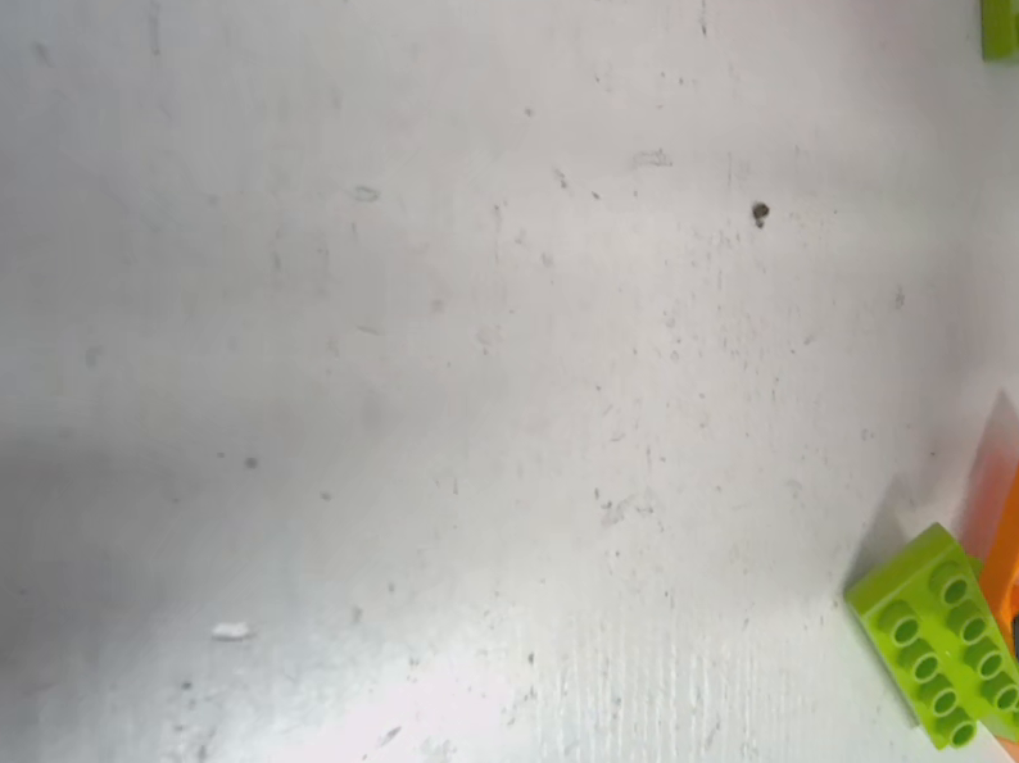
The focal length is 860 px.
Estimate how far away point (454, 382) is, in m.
0.146
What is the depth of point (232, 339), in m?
0.121
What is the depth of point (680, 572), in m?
0.185
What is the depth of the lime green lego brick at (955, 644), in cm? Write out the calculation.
Real size ≈ 3.1 cm
Edge pixels: (896, 680), (995, 620)
Apparent size = sqrt((995 - 896)^2 + (680 - 620)^2) = 116 px
Depth = focal length * real size / apparent size = 860 * 3.1 / 116 = 23.0 cm
